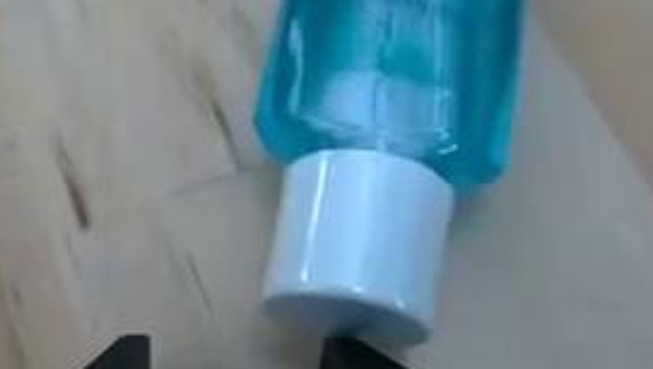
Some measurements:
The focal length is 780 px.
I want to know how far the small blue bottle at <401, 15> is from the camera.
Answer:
About 106 mm from the camera.
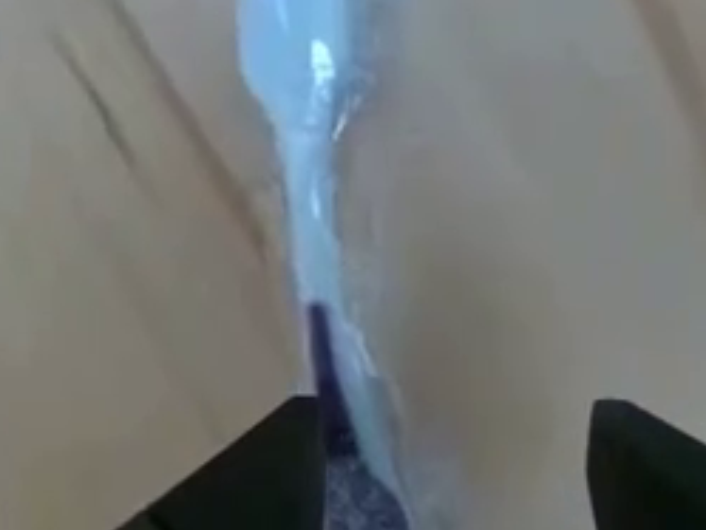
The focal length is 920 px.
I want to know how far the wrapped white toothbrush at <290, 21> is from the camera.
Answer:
About 122 mm from the camera.
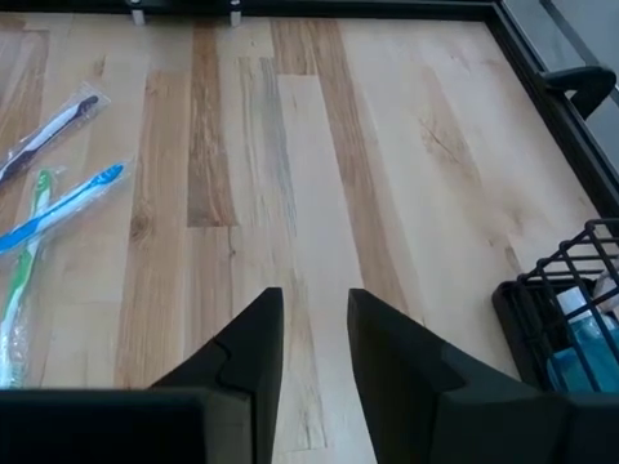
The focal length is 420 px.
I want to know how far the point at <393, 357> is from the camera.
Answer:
About 74 mm from the camera.
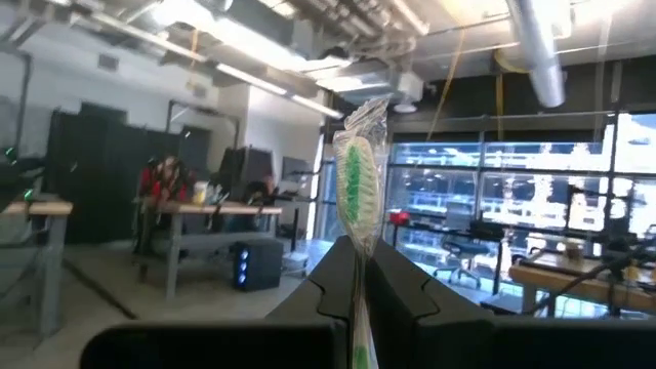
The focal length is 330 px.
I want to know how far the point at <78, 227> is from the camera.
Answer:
About 3651 mm from the camera.
